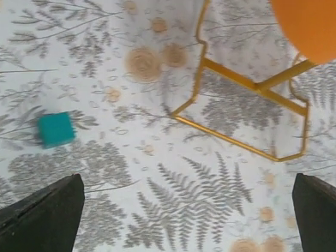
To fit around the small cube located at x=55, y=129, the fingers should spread 3.0 centimetres.
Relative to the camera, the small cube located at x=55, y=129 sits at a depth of 31.8 centimetres.
